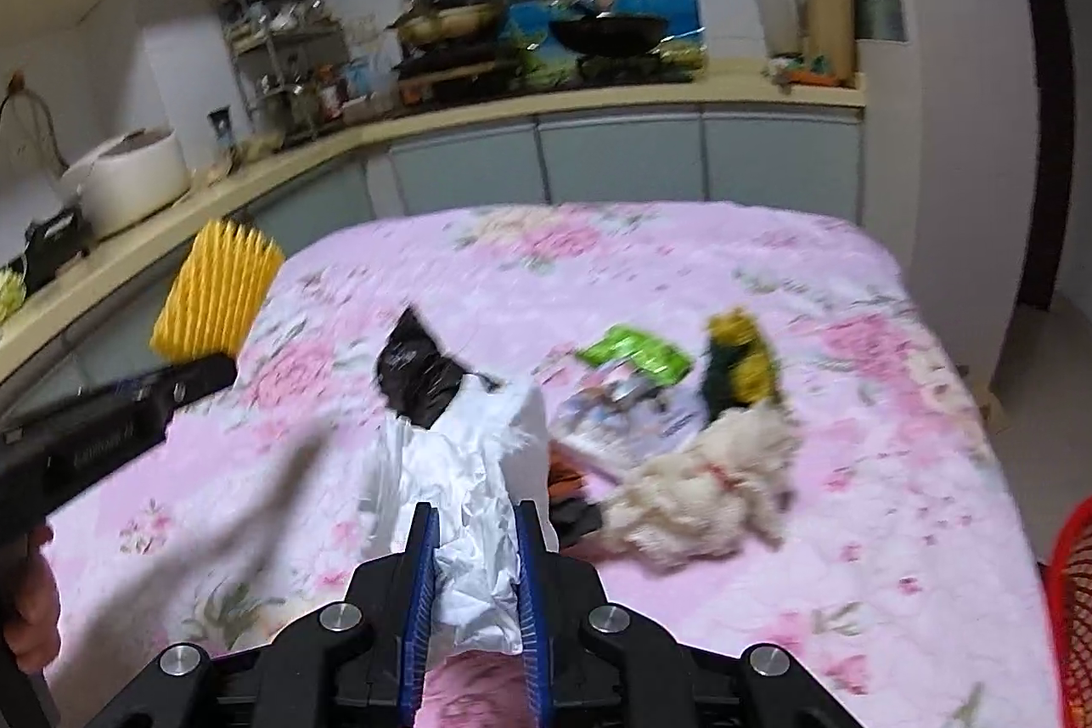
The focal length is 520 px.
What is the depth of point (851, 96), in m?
0.744
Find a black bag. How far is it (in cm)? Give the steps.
Pixel: (417, 380)
Endpoints: (386, 400), (438, 348)
Apparent size = sqrt((438 - 386)**2 + (400 - 348)**2) = 74 px
Actual size ~ 4.3 cm
Distance = focal length * actual size / apparent size = 520 * 4.3 / 74 = 30.2 cm
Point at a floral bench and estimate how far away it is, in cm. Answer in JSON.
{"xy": [888, 567], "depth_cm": 15.2}
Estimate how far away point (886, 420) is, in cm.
20.9
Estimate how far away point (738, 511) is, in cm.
18.1
